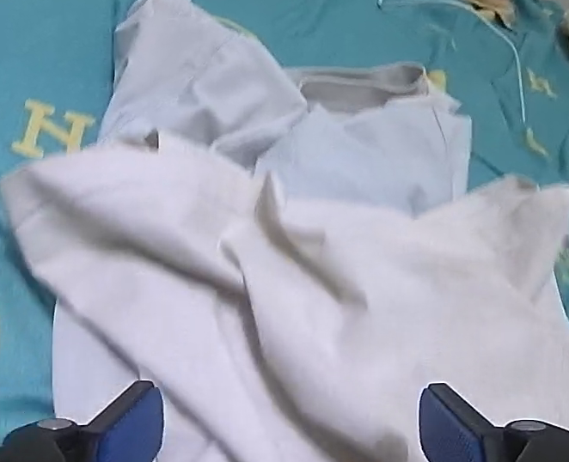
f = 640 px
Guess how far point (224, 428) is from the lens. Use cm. 21.1 cm
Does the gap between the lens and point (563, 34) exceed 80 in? nope
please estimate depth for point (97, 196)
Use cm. 23.8 cm
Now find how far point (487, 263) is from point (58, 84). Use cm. 26.8 cm
